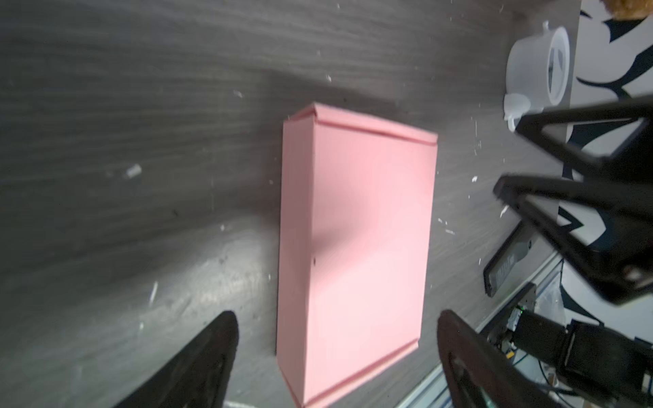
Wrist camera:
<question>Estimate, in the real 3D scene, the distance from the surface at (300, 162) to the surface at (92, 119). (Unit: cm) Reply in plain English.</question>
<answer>Going straight from the surface at (300, 162) to the surface at (92, 119) covers 9.0 cm.</answer>
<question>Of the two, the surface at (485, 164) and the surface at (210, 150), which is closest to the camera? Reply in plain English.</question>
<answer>Weighing the surface at (485, 164) against the surface at (210, 150) for camera distance, the nearer is the surface at (210, 150).</answer>
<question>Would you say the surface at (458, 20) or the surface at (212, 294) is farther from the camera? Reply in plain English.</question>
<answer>Between the surface at (458, 20) and the surface at (212, 294), the greater distance from the camera belongs to the surface at (458, 20).</answer>
